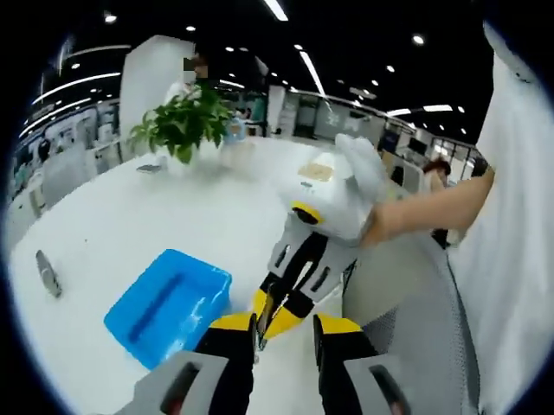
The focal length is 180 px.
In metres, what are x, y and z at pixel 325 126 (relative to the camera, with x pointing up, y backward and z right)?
(2.971, -4.849, 1.169)

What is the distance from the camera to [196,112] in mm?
452

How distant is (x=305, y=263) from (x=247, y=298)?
0.130m

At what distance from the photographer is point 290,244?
188mm

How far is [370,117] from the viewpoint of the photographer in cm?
425.7

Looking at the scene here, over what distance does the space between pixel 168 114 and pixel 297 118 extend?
542.2 centimetres

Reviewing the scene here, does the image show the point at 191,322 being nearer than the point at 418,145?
Yes

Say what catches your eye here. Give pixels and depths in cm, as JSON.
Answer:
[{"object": "grey chair", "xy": [407, 319], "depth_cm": 20.4}, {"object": "blue container", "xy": [164, 303], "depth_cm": 21.4}]

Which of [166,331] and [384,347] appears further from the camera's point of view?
[384,347]

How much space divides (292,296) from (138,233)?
0.383 m

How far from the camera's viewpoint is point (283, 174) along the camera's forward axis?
756mm

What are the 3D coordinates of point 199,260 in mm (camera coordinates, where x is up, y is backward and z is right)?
(-51, -239, -126)

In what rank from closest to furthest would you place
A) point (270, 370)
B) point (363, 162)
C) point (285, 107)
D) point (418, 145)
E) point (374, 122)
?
point (363, 162) → point (270, 370) → point (418, 145) → point (374, 122) → point (285, 107)

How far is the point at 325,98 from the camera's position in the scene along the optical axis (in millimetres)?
4356

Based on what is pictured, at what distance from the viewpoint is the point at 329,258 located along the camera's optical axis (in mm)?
165

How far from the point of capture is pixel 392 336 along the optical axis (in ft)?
0.674

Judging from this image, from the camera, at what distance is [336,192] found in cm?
11.8

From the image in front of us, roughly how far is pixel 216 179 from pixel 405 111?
5340 mm
